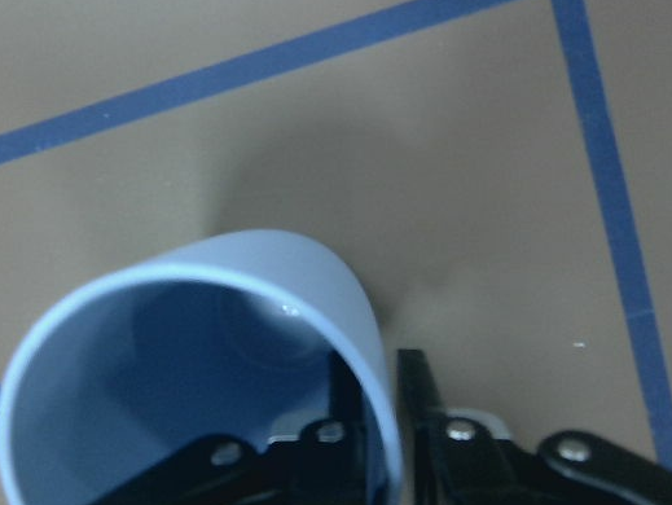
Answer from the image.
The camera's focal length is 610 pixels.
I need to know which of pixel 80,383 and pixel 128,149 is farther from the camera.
Pixel 128,149.

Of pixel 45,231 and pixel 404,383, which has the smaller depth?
Pixel 404,383.

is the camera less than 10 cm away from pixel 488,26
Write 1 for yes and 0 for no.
0

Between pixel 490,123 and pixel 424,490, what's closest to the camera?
Pixel 424,490.

